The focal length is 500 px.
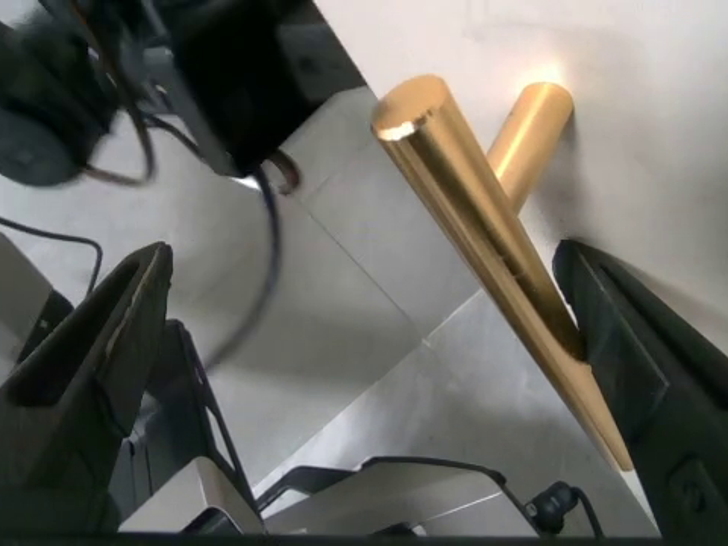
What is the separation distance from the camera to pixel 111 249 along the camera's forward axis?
750mm

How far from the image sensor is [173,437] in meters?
0.59

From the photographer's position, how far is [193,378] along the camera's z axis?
0.66 m

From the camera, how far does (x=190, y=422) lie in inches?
24.04

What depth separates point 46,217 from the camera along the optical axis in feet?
2.27

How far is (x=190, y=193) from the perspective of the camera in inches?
29.23
